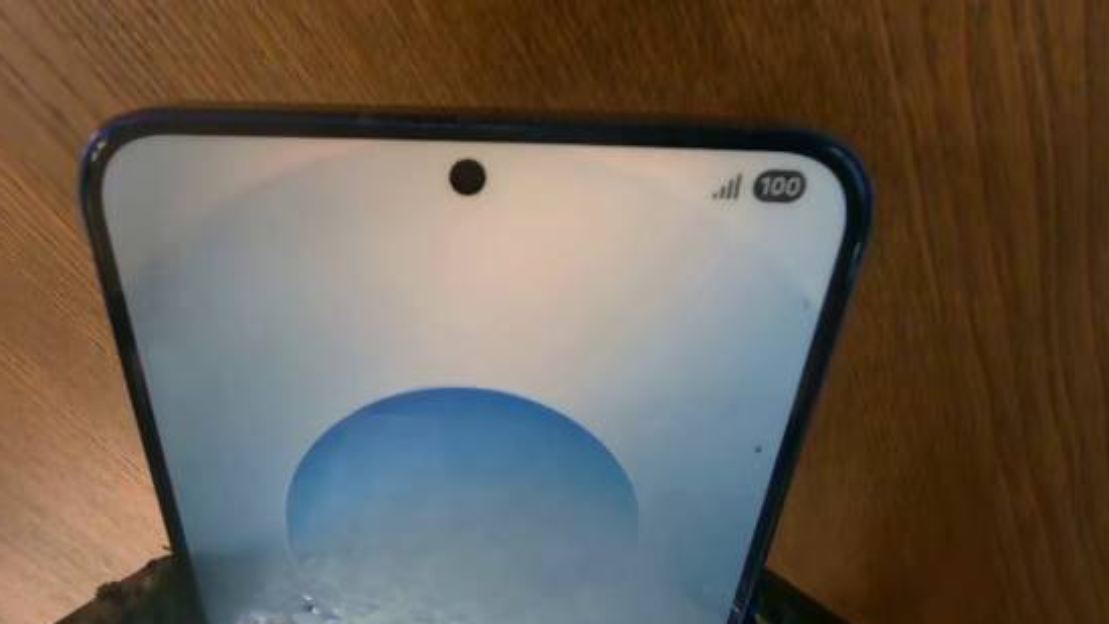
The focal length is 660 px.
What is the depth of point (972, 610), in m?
0.226
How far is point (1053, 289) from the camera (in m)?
0.157
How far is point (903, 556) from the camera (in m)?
0.213
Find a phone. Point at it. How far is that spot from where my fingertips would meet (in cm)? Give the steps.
Where the fingertips would meet: at (471, 597), depth ~ 9.5 cm
Phone: at (479, 322), depth ~ 6.6 cm
Forward = object depth - fingertip depth = 6.6 - 9.5 = -2.9 cm
Right of the fingertips ~ 0.1 cm
Down from the fingertips ~ -3.8 cm
Distance = sqrt(forward**2 + right**2 + down**2) = sqrt((-2.9)**2 + 0.1**2 + (-3.8)**2) = 4.8 cm
